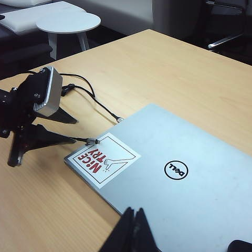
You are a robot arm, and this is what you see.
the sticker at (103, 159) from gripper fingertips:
33.0 centimeters
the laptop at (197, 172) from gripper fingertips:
31.4 centimeters
